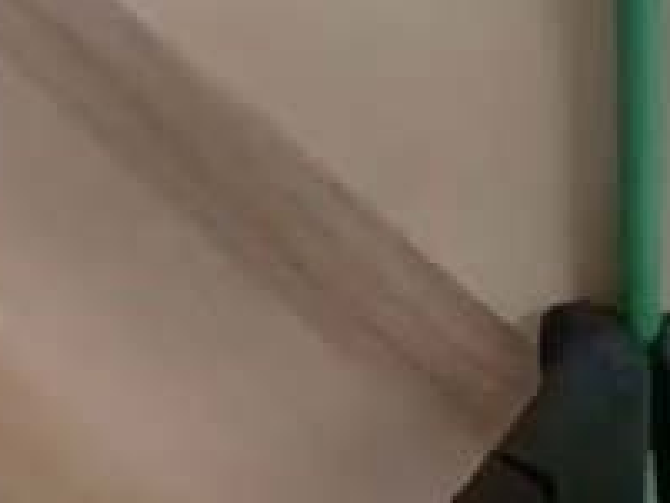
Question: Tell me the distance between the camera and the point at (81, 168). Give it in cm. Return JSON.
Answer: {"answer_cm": 11.5}

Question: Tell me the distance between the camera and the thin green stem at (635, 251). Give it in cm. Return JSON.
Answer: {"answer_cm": 9.8}

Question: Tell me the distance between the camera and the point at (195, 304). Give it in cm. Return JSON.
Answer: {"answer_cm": 11.8}

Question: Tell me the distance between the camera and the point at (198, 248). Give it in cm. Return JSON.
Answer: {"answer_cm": 11.5}

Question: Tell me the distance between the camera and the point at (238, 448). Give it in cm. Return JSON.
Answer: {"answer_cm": 12.6}

